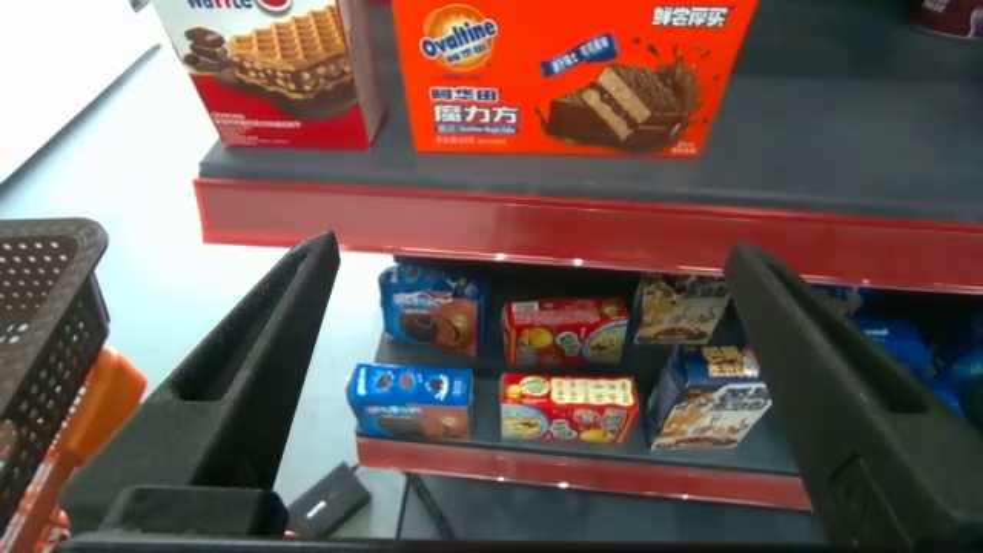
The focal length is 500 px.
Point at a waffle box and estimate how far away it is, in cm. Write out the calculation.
Position in the image: (274, 54)
Endpoints: (189, 74), (374, 74)
Apparent size = 374 - 189 = 185 px
True size: about 10.3 cm
Distance = focal length * true size / apparent size = 500 * 10.3 / 185 = 27.8 cm
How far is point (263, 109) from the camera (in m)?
0.295
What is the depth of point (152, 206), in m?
1.814
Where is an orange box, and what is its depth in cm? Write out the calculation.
Position in the image: (544, 76)
Endpoints: (404, 78), (727, 78)
Apparent size = 727 - 404 = 323 px
True size: about 17.1 cm
Distance = focal length * true size / apparent size = 500 * 17.1 / 323 = 26.5 cm
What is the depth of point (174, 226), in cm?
174.5
